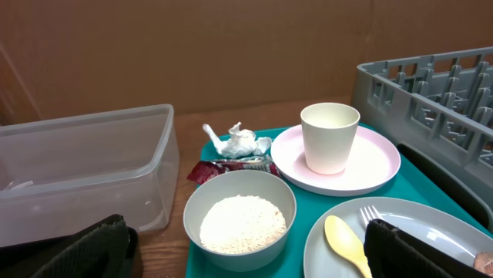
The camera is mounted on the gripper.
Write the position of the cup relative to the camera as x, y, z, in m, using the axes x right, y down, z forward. (0.119, -0.029, 0.362)
